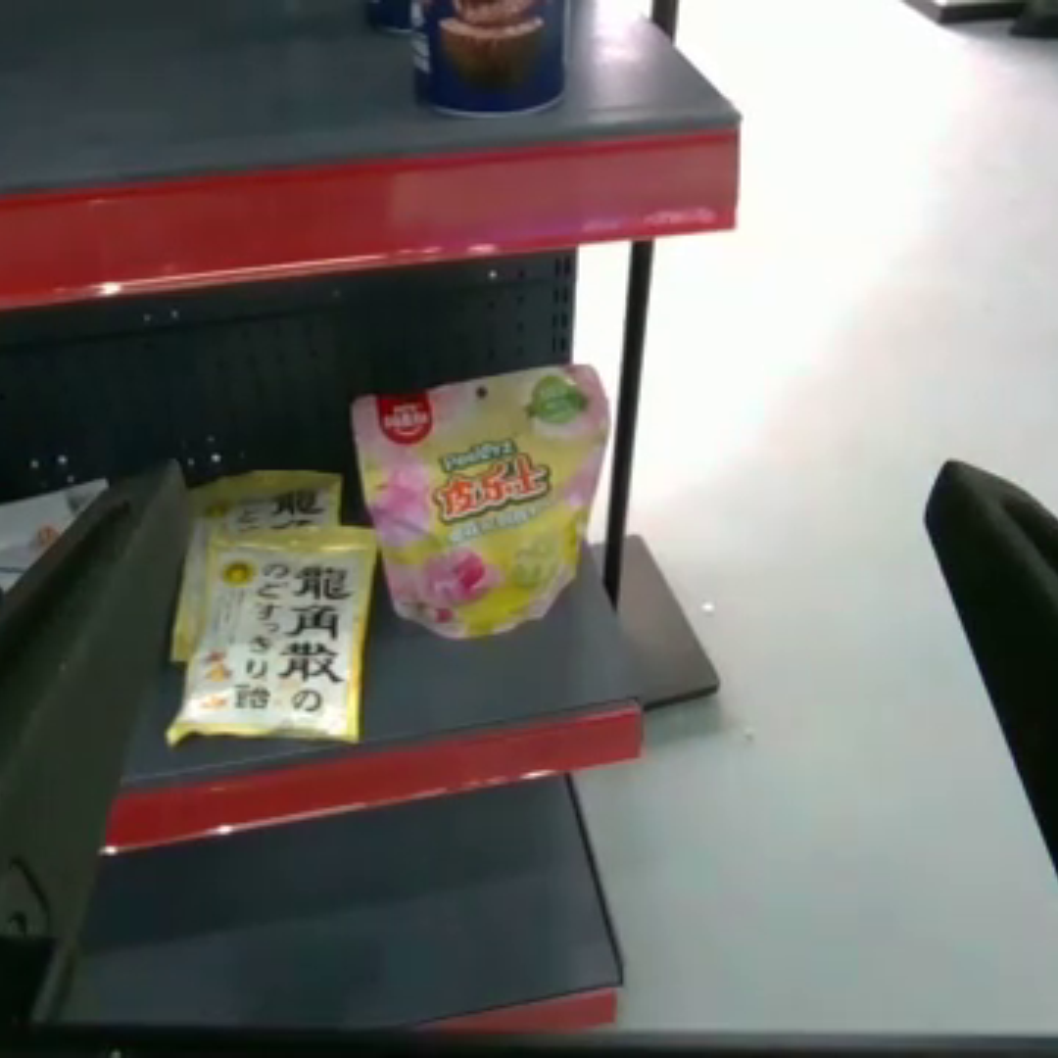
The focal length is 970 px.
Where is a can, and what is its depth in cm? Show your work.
Pixel: (477, 45)
Edges: (415, 58), (565, 58)
Size in pixels = 565 - 415 = 150 px
Actual size ~ 6.1 cm
Depth = focal length * actual size / size in pixels = 970 * 6.1 / 150 = 39.4 cm
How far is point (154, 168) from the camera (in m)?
0.36
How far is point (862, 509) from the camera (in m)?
1.67
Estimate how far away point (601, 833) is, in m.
1.26
